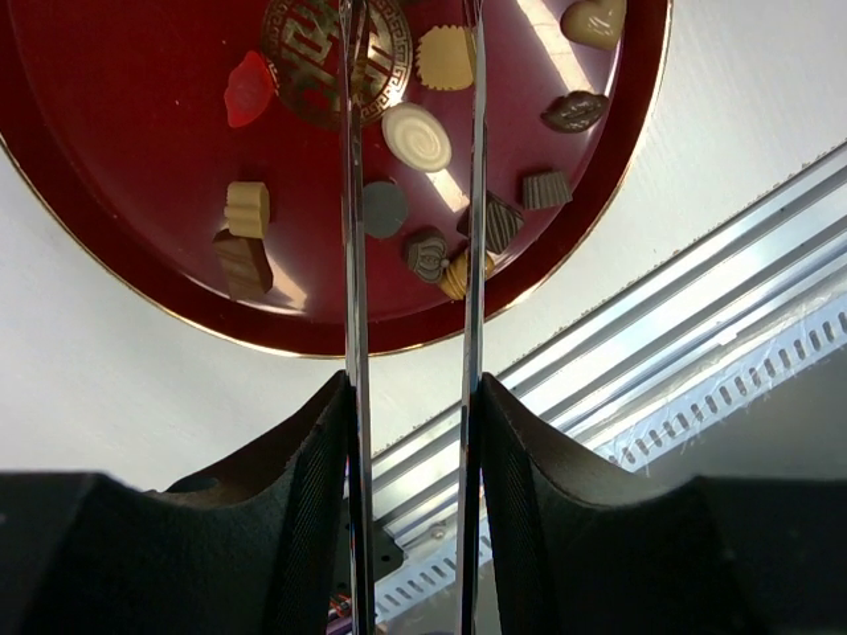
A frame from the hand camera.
How wide is the cream swirl chocolate from the gripper's point of view?
Answer: To fit around the cream swirl chocolate, the fingers should spread 2.6 cm.
What's the distance to the plate from the camera position?
Answer: The photo places the plate at a depth of 25.2 cm.
How long is the cream swirl chocolate at its longest point?
Answer: The longest side of the cream swirl chocolate is approximately 3.9 cm.
